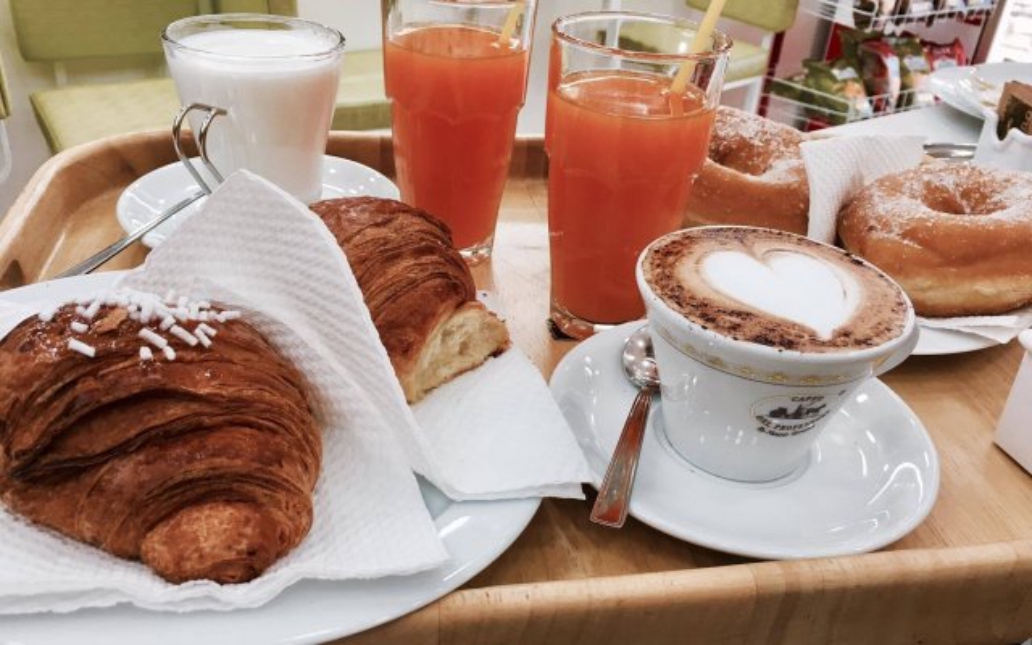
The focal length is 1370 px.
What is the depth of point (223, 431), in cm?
44.1
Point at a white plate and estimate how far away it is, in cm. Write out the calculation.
Location: (761, 516)
Edge pixels: (571, 426), (929, 507)
Span in pixels = √((929 - 571)² + (507 - 426)²) = 367 px
Actual span ≈ 13.6 cm
Depth = focal length × actual span / span in pixels = 1370 × 13.6 / 367 = 50.8 cm
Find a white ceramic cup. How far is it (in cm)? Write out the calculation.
Location: (753, 391)
Edge pixels: (663, 387), (895, 365)
Span in pixels = √((895 - 663)² + (387 - 365)²) = 233 px
Actual span ≈ 8.4 cm
Depth = focal length × actual span / span in pixels = 1370 × 8.4 / 233 = 49.4 cm
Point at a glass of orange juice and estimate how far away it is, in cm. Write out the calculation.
Location: (620, 153)
Edge pixels: (581, 337), (649, 15)
Span in pixels = √((649 - 581)² + (337 - 15)²) = 329 px
Actual span ≈ 14.6 cm
Depth = focal length × actual span / span in pixels = 1370 × 14.6 / 329 = 60.8 cm
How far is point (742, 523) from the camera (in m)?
0.486
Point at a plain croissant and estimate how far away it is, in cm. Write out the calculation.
Location: (415, 291)
Edge pixels: (353, 197), (466, 370)
Span in pixels = √((466 - 353)² + (370 - 197)²) = 207 px
Actual span ≈ 8.0 cm
Depth = focal length × actual span / span in pixels = 1370 × 8.0 / 207 = 52.9 cm
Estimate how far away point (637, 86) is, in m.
0.596
